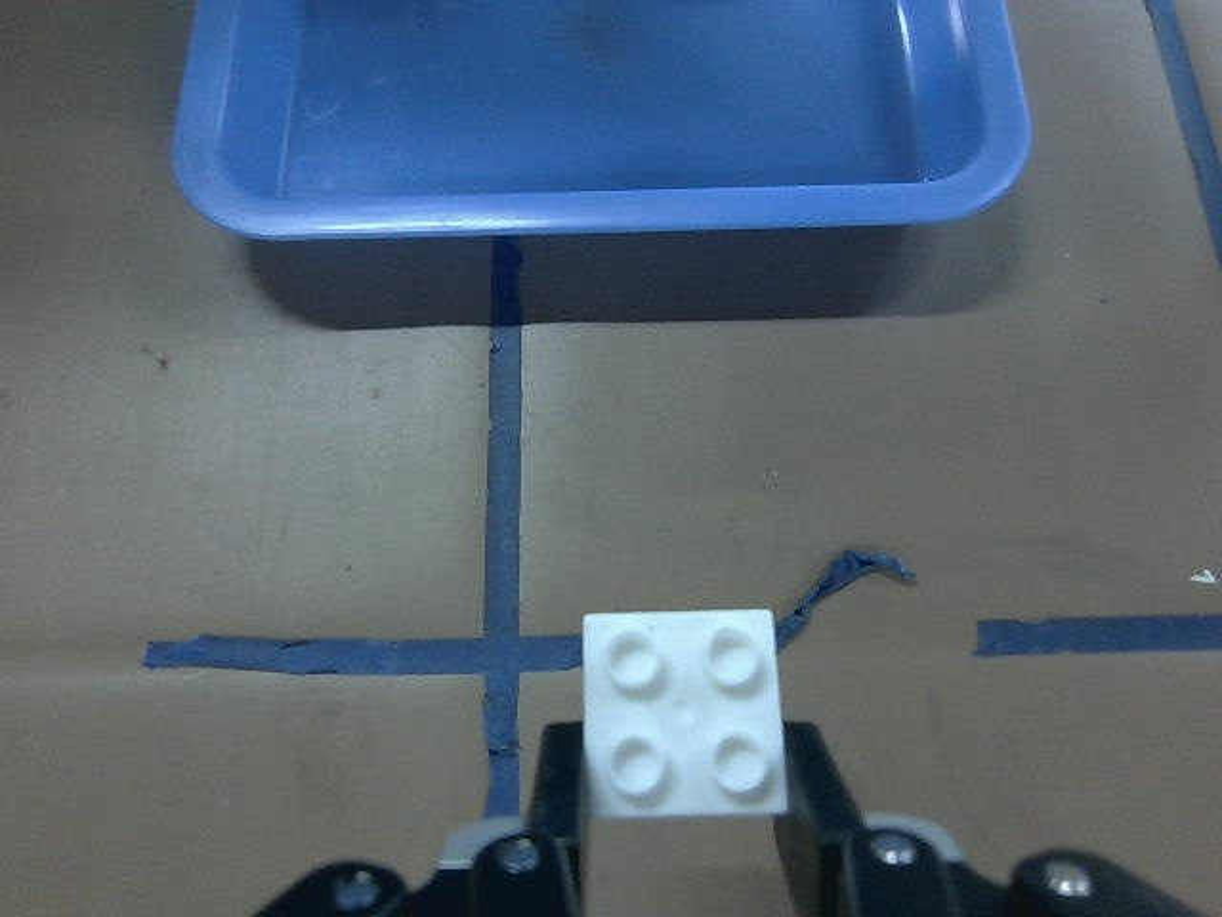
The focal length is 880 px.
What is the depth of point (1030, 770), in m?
0.238
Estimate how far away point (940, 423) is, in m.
0.272
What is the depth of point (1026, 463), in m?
0.267
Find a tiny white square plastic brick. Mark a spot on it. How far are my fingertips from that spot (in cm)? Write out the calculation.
Where the fingertips would meet: pixel (682, 784), depth ≈ 16.0 cm
Tiny white square plastic brick: pixel (684, 740), depth ≈ 14.1 cm
Ahead = object depth - fingertip depth = 14.1 - 16.0 = -1.9 cm
Right of the fingertips ≈ -0.1 cm
Down from the fingertips ≈ -1.4 cm
Total distance = √(ahead² + right² + down²) = √((-1.9)² + (-0.1)² + (-1.4)²) = 2.4 cm
